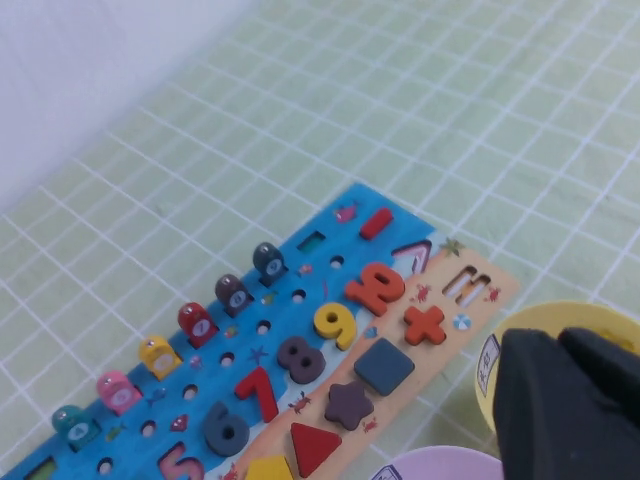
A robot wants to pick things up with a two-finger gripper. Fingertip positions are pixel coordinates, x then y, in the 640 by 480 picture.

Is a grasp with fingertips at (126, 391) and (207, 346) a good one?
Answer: No

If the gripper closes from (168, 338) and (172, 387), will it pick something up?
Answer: Yes

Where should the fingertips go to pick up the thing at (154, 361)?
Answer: [[154, 384], [174, 345]]

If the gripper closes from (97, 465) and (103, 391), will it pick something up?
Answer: No

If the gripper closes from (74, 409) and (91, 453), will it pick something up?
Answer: Yes

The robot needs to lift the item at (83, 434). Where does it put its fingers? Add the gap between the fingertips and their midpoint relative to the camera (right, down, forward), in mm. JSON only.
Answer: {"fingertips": [[55, 444], [112, 418]], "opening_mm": 44, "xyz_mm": [-176, 137, 455]}

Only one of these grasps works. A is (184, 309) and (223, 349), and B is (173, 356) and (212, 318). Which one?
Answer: A

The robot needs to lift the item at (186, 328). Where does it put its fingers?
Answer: [[170, 326], [237, 332]]

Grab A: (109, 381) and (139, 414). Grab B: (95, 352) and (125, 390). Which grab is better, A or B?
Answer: A

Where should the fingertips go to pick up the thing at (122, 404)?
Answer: [[126, 369], [130, 425]]

